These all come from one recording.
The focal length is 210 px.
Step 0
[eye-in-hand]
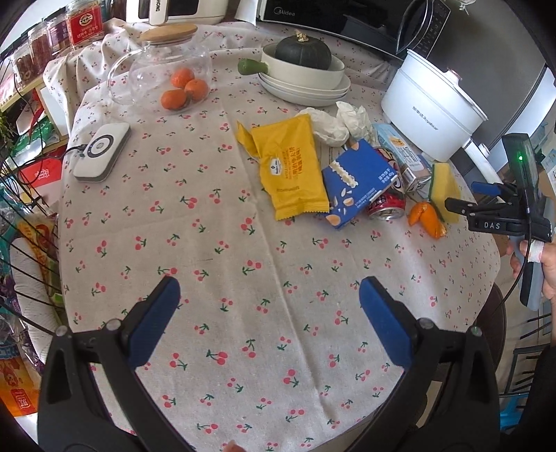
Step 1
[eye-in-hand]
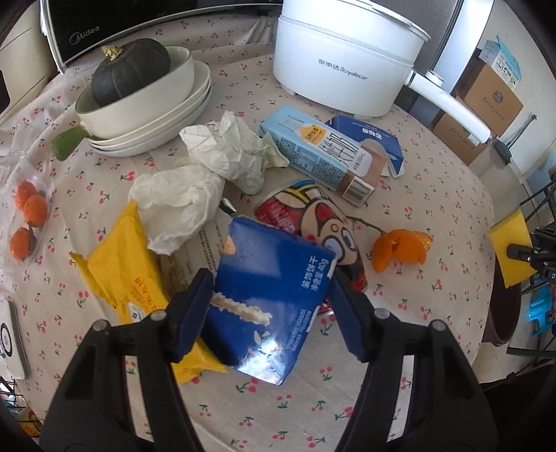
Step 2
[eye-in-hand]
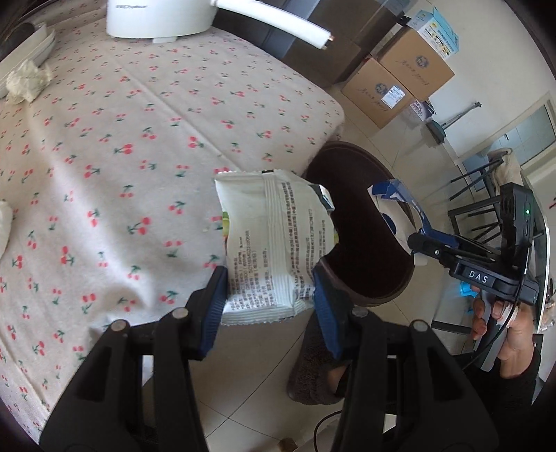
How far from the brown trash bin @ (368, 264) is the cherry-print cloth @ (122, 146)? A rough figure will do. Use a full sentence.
From the cherry-print cloth @ (122, 146) to the brown trash bin @ (368, 264) it is 0.45 meters.
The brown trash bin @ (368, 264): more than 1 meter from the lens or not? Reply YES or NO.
NO
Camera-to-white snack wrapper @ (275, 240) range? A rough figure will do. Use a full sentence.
The range from the camera to the white snack wrapper @ (275, 240) is 0.12 meters.
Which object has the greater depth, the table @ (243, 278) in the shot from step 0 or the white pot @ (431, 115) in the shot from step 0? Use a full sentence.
Between the table @ (243, 278) in the shot from step 0 and the white pot @ (431, 115) in the shot from step 0, the more distant from the lens is the white pot.
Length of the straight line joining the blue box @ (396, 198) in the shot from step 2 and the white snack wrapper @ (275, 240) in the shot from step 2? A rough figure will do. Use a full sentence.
The blue box @ (396, 198) in the shot from step 2 and the white snack wrapper @ (275, 240) in the shot from step 2 sit about 0.16 meters from each other.
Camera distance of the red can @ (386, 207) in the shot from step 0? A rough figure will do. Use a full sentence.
In camera coordinates, the red can @ (386, 207) in the shot from step 0 has a depth of 0.21 meters.
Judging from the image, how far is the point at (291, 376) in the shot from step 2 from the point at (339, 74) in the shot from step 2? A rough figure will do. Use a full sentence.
Between the point at (291, 376) in the shot from step 2 and the point at (339, 74) in the shot from step 2, the distance is 1.22 meters.
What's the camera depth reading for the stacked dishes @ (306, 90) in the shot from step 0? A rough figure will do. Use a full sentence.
Relative to the camera, the stacked dishes @ (306, 90) in the shot from step 0 sits at a depth of 0.29 meters.
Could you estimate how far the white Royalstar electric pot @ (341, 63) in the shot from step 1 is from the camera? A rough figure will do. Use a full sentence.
Along the camera's viewing axis, the white Royalstar electric pot @ (341, 63) in the shot from step 1 is 0.20 meters out.
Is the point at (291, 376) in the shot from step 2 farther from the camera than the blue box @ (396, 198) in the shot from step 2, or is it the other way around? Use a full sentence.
Of the point at (291, 376) in the shot from step 2 and the blue box @ (396, 198) in the shot from step 2, the one with the larger depth is the point at (291, 376) in the shot from step 2.
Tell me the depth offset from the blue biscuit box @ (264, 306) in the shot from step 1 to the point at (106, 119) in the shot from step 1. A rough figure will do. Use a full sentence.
The point at (106, 119) in the shot from step 1 is more remote from the camera than the blue biscuit box @ (264, 306) in the shot from step 1 by 0.04 meters.
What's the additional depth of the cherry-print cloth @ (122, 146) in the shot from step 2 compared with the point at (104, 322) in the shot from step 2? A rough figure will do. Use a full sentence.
The front-to-back separation from the point at (104, 322) in the shot from step 2 back to the cherry-print cloth @ (122, 146) in the shot from step 2 is 0.05 meters.
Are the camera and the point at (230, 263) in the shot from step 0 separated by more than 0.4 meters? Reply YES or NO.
NO
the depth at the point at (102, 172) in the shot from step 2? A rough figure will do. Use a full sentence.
In camera coordinates, the point at (102, 172) in the shot from step 2 has a depth of 0.13 meters.
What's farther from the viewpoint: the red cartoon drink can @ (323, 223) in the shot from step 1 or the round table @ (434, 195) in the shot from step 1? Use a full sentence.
Measured from the camera, the farther of the red cartoon drink can @ (323, 223) in the shot from step 1 and the round table @ (434, 195) in the shot from step 1 is the round table.
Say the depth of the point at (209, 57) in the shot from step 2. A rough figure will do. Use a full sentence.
Looking through the camera, the point at (209, 57) in the shot from step 2 is about 0.25 meters away.
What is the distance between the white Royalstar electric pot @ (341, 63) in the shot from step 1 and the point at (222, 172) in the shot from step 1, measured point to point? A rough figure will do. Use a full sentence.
The estimated distance from the point at (222, 172) in the shot from step 1 to the white Royalstar electric pot @ (341, 63) in the shot from step 1 is 0.20 meters.
